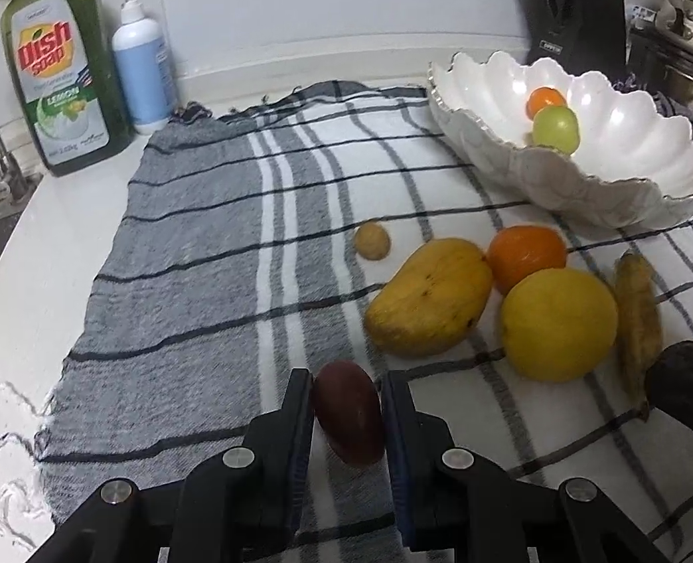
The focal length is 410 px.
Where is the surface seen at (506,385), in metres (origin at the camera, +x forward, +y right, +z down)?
(0.187, 0.079, 0.051)

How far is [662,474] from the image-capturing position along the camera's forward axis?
14.0 centimetres

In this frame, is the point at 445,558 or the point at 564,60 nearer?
the point at 445,558

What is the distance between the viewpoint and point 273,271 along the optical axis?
0.248 m

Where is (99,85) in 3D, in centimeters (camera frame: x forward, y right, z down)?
(33.0, -25.6, -20.2)

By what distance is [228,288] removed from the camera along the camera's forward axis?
23.8 centimetres

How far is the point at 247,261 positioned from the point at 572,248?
0.223m

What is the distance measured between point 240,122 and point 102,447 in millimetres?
326

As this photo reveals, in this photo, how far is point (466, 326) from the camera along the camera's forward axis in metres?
0.186

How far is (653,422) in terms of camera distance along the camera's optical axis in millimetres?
161

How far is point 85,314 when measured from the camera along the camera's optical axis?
214 mm

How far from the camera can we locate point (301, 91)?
1.377 feet

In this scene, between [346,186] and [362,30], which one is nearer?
[346,186]

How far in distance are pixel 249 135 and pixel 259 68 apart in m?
0.139

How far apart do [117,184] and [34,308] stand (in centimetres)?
15.7

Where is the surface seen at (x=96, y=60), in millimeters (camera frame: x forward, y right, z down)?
(311, -253, -223)

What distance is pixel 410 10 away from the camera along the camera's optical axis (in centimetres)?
46.1

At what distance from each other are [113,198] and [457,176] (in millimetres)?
306

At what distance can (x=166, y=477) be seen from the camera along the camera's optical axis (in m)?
0.156

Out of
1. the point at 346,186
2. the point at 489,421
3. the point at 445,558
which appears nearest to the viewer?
the point at 445,558

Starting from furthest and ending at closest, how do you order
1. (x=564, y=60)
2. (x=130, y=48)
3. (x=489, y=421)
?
(x=564, y=60) > (x=130, y=48) > (x=489, y=421)

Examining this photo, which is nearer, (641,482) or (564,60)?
(641,482)

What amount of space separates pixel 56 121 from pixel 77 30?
0.098m
